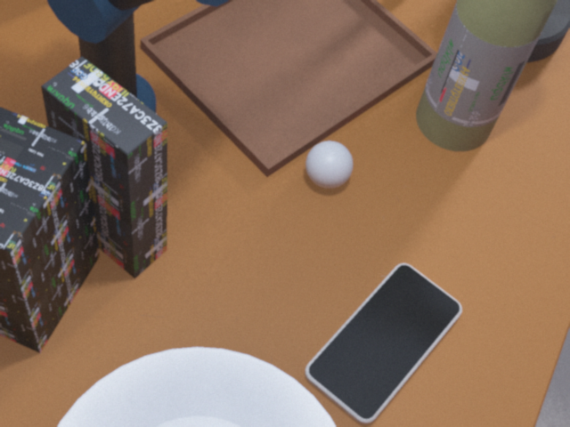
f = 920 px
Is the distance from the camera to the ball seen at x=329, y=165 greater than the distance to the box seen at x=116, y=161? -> Yes.
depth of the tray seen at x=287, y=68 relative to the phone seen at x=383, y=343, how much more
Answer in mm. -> 151 mm.
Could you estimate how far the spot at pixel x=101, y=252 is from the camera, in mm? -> 791 mm.
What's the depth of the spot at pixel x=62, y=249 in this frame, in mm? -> 690 mm.
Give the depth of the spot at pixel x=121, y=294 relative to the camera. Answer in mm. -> 772 mm.
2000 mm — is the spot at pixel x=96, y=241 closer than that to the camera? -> Yes.
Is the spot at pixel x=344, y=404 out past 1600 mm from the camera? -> No.
